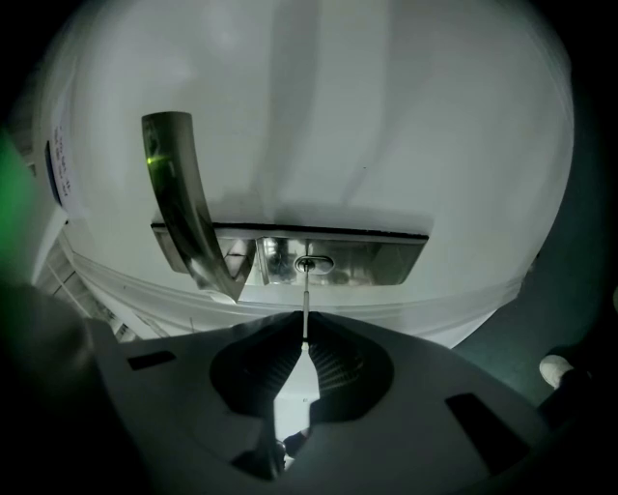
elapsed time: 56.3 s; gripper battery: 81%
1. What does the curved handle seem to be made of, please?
Shiny metal
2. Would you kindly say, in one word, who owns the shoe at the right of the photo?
Unknown
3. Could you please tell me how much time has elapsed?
The elapsed time is 56.3 seconds.
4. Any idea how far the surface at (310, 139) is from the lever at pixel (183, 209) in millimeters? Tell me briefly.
That's roughly 97 mm.
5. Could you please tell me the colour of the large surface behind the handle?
The large surface behind the handle is white.
